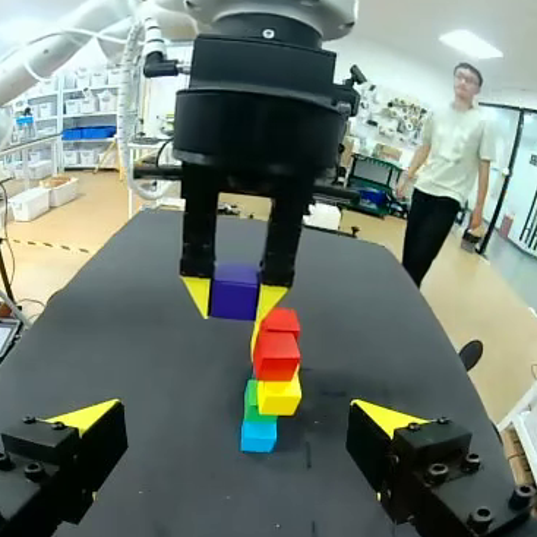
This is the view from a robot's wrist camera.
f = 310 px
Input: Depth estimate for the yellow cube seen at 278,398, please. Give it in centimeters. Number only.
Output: 24.1
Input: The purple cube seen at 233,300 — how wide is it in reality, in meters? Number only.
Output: 0.030
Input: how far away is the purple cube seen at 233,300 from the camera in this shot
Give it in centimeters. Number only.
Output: 21.1
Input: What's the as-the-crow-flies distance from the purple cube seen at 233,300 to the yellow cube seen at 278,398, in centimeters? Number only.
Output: 9.2
